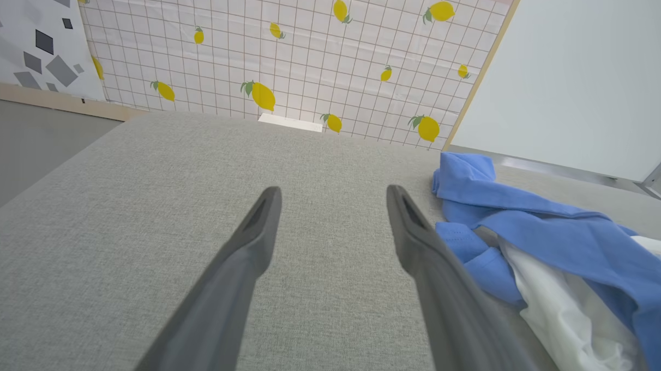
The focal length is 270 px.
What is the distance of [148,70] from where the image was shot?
0.812 meters

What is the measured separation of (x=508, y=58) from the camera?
36.55 inches

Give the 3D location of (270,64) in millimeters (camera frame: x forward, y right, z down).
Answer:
(800, -185, -372)

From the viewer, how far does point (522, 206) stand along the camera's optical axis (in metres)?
0.271

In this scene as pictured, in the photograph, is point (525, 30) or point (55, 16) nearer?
point (55, 16)

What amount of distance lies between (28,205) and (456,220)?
423 millimetres

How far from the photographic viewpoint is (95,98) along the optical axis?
2.835 feet

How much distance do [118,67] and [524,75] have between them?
1.389 meters

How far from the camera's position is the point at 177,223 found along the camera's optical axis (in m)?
0.235

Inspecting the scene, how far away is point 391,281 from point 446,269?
16.7 cm

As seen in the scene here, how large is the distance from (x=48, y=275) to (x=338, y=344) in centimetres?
21.6

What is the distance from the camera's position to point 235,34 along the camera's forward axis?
0.749 metres

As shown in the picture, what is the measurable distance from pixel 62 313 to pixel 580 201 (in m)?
0.610

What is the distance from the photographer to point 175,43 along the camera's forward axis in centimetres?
76.4

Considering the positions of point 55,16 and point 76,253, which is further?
point 55,16

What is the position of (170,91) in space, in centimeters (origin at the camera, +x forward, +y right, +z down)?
(85.7, -53.2, -31.2)

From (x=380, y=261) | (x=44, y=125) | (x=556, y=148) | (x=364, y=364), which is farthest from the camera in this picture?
(x=556, y=148)

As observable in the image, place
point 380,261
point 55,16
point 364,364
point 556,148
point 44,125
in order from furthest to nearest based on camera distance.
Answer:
point 556,148, point 44,125, point 55,16, point 380,261, point 364,364

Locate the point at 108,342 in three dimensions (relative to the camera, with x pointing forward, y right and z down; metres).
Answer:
(0.161, -0.139, 0.099)

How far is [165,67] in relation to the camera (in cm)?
80.8

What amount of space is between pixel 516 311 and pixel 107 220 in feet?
1.193

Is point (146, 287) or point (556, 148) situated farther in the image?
point (556, 148)

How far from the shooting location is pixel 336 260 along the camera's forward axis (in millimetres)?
235
